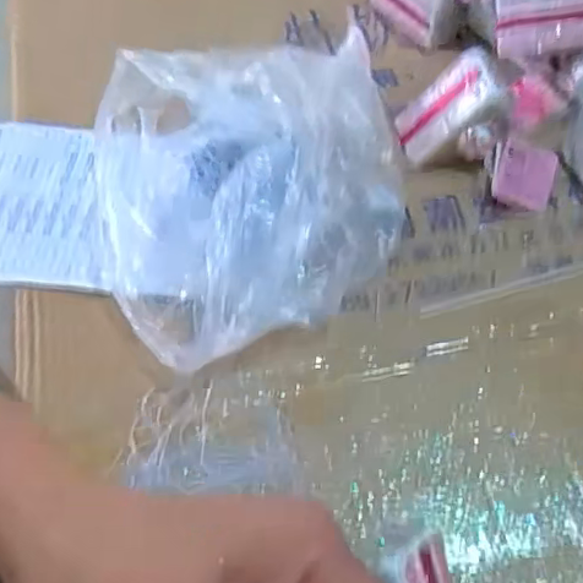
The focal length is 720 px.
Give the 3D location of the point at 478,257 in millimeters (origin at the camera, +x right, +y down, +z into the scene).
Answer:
(137, -25, 523)

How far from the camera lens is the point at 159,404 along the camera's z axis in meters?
0.46

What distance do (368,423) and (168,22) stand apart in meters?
0.54

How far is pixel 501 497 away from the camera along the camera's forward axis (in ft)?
1.40

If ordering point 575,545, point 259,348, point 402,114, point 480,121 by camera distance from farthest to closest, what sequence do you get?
point 402,114 > point 480,121 > point 259,348 > point 575,545

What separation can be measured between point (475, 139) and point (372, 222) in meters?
0.12

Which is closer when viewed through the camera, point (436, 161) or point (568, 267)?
point (568, 267)

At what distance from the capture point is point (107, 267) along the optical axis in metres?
0.51

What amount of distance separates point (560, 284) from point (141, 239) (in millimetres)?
300

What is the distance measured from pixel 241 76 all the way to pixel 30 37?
0.42m

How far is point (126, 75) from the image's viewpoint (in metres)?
0.57

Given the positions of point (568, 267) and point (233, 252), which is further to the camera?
point (568, 267)

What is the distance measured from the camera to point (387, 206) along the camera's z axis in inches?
20.46

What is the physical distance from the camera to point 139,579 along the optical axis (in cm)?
21.1

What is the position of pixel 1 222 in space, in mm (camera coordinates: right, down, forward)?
(-216, -52, 543)

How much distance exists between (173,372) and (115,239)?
0.12 metres

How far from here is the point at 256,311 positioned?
45.7 cm

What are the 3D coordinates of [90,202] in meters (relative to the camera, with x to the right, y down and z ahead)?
(-0.154, -0.068, 0.554)

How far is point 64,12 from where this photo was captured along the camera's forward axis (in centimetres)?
80.2

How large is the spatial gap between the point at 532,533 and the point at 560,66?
1.250 feet

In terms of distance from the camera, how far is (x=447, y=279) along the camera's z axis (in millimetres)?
514

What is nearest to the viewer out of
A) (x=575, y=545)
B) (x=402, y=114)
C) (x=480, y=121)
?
(x=575, y=545)

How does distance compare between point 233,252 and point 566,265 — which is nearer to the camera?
point 233,252
